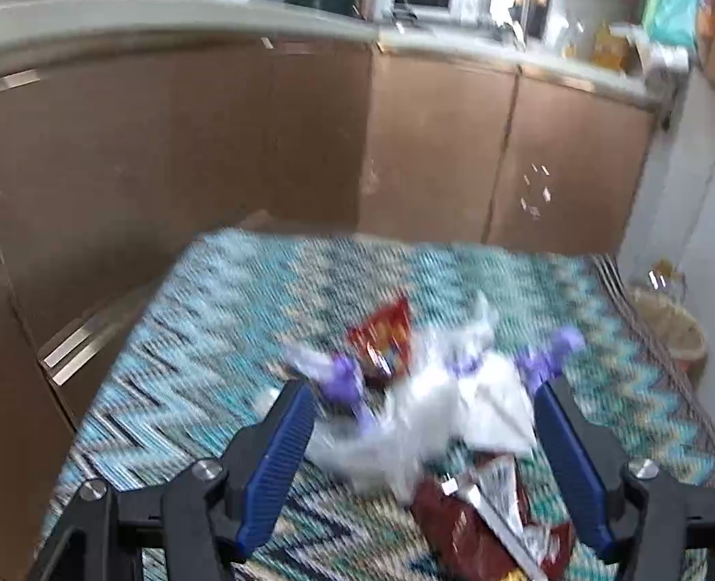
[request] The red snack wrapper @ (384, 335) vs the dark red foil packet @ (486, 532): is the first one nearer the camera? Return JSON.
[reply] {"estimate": false}
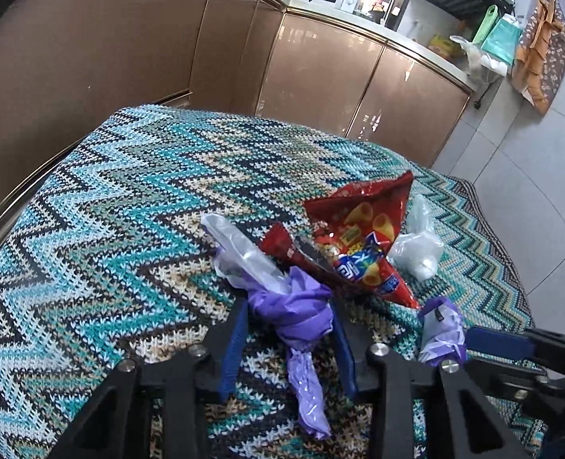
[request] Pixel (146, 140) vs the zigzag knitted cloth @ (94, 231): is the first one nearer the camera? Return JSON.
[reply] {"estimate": false}
